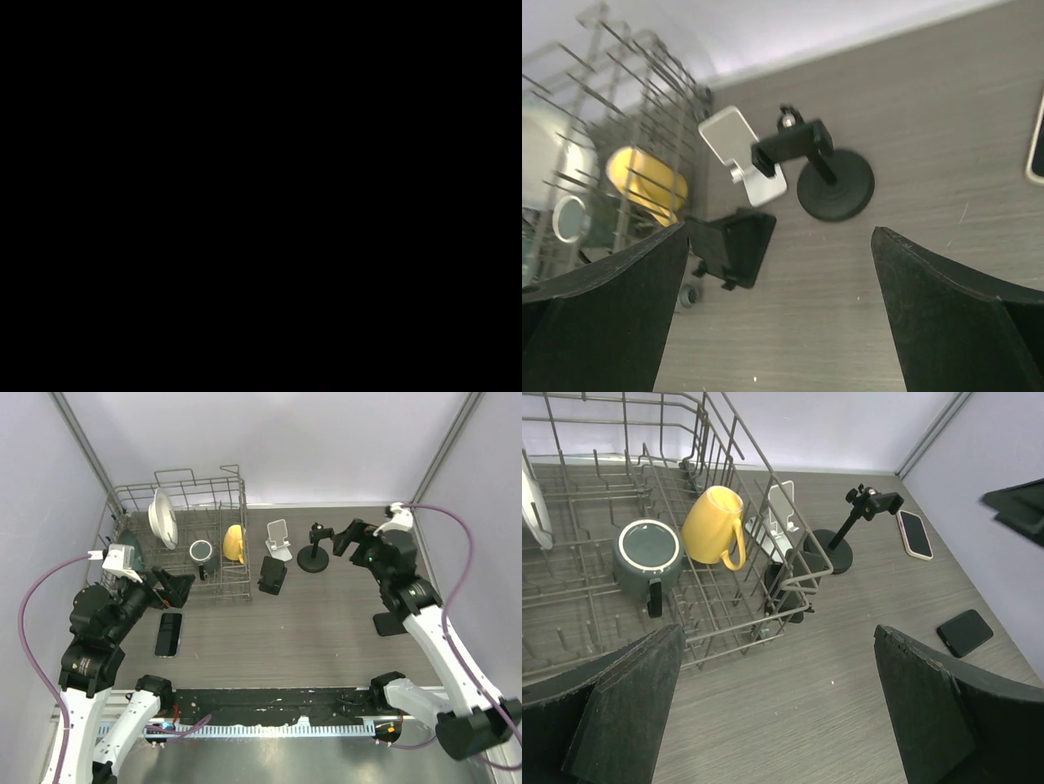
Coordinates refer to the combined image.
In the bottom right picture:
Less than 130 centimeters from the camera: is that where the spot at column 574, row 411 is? Yep
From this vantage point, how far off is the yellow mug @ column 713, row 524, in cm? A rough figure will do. 47
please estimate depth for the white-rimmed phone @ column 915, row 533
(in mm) 850
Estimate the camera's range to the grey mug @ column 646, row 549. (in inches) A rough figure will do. 16
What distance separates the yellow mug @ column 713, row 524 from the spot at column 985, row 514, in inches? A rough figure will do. 28
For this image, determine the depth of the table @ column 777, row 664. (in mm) 529
